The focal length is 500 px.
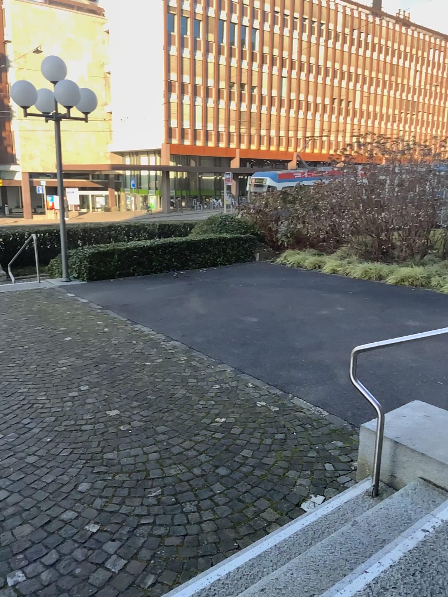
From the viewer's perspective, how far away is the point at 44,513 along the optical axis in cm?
299

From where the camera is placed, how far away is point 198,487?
10.7 feet

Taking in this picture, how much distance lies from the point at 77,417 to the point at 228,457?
1.38 m

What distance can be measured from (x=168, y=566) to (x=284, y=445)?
57.0 inches

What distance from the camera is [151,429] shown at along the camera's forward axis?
402 cm

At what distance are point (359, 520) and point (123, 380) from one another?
289 cm

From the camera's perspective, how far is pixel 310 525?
2.73 m

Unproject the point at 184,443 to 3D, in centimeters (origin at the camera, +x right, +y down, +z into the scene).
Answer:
(-30, 116, 382)

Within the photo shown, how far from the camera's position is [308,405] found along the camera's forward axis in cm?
447

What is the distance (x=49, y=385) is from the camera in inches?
187

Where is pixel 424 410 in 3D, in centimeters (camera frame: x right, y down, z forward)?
(136, 80, 336)

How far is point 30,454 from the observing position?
3588mm

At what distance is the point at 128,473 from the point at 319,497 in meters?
1.29

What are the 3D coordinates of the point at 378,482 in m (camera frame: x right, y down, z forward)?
(0.96, 1.18, 3.06)

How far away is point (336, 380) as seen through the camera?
4945mm

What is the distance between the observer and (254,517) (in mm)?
2971
